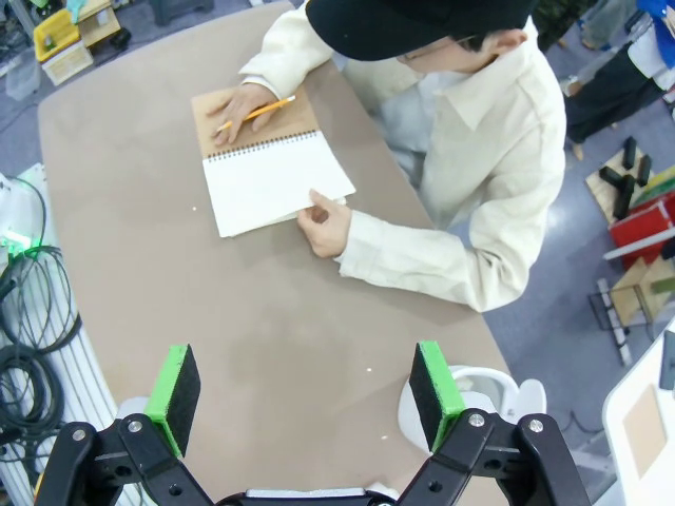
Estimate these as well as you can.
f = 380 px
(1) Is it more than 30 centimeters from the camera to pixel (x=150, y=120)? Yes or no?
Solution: Yes.
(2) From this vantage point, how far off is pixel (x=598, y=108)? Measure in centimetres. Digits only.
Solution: 138.3
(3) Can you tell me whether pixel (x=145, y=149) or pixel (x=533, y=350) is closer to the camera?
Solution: pixel (x=145, y=149)
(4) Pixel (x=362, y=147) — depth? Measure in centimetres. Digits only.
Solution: 64.8
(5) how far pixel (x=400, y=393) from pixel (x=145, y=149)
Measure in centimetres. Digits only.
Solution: 58.8
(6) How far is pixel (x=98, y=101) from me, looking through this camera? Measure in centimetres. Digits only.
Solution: 59.7
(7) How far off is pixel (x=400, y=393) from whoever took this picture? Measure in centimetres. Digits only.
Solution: 56.4
